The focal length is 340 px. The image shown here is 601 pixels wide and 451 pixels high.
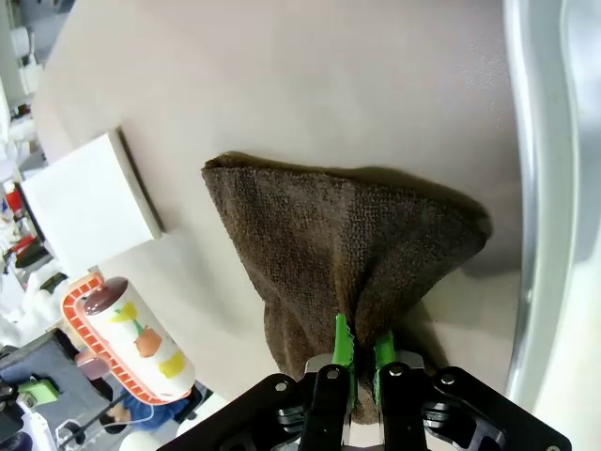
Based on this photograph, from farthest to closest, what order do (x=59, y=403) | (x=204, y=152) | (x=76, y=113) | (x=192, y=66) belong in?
(x=76, y=113), (x=59, y=403), (x=204, y=152), (x=192, y=66)

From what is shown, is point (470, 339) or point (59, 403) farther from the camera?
point (59, 403)

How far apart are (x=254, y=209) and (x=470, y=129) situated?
4.08 inches

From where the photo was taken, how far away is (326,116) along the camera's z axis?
132 mm

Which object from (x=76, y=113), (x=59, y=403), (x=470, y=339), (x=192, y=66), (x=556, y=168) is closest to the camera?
(x=556, y=168)

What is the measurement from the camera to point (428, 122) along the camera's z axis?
0.352 ft

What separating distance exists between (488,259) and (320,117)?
3.44 inches

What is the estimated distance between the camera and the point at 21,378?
0.652 ft

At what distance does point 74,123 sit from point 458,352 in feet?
1.41

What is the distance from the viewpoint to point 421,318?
0.511ft

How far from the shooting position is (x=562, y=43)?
6.3 centimetres

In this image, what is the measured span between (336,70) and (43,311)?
2.04 meters

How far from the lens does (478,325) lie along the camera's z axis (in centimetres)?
13.5

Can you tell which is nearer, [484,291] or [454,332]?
[484,291]

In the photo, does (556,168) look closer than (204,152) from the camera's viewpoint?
Yes

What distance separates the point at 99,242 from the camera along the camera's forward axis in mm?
267

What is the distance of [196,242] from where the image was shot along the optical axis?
0.26 meters

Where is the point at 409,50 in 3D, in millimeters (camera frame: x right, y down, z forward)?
(38, -61, 97)

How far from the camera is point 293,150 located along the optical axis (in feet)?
0.50

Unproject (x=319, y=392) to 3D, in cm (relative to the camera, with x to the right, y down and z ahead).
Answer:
(0.7, 4.5, 9.2)

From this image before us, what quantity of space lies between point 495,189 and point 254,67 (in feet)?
0.37

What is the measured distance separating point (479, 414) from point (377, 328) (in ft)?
0.17

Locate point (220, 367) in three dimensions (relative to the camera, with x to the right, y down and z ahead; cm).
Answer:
(-9.9, 17.4, 42.4)
